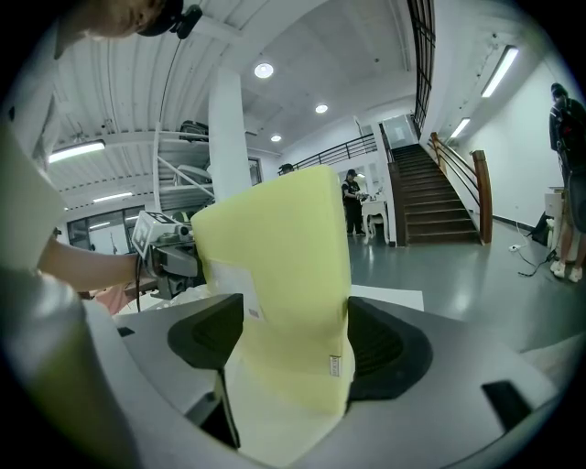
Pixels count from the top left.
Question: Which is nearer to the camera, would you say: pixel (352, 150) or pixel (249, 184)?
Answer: Pixel (249, 184), I think.

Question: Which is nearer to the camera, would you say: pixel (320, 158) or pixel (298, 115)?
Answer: Pixel (298, 115), I think.

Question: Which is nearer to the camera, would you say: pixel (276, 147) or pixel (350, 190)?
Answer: Pixel (350, 190), I think.

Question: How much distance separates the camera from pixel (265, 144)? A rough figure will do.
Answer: It's roughly 6.8 m from the lens.

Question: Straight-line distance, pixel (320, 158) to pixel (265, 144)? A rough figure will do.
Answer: The distance is about 3.0 m.

